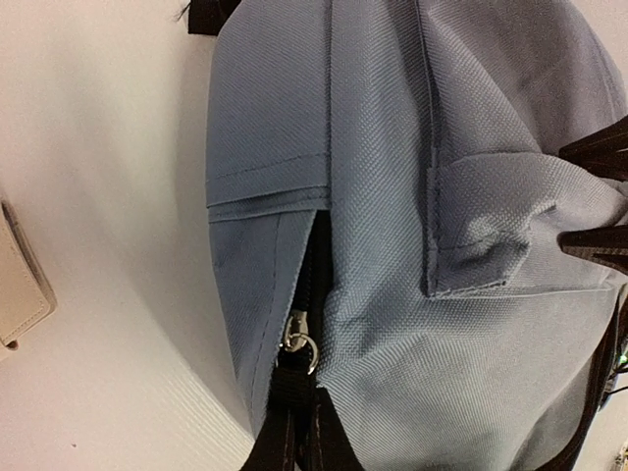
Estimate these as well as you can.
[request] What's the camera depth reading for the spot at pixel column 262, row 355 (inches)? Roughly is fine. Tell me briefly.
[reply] 4 inches, roughly.
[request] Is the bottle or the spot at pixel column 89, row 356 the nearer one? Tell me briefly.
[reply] I can't find the bottle in this picture.
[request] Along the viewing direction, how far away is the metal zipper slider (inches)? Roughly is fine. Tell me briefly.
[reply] The depth is 3 inches.
